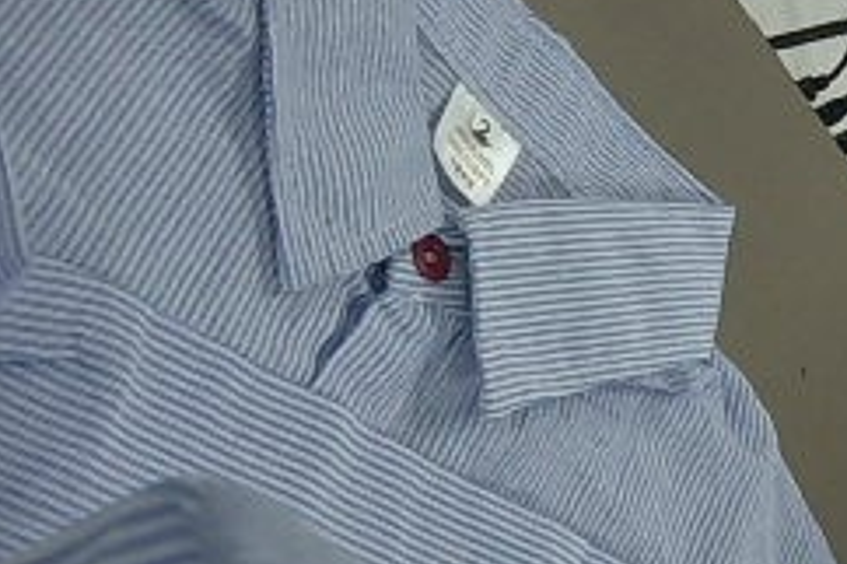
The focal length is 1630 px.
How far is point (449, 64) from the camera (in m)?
0.419
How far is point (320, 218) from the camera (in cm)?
37.3
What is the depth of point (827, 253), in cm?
53.9
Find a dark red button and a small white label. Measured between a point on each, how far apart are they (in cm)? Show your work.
Dark red button: pixel (428, 257), depth ≈ 40.1 cm
Small white label: pixel (474, 138), depth ≈ 42.2 cm
Offset across the image ≈ 3.2 cm
Depth offset = 42.2 − 40.1 = 2.1 cm
Total distance = √(offset across the image² + depth offset²) = √(3.2² + 2.1²) = 3.8 cm
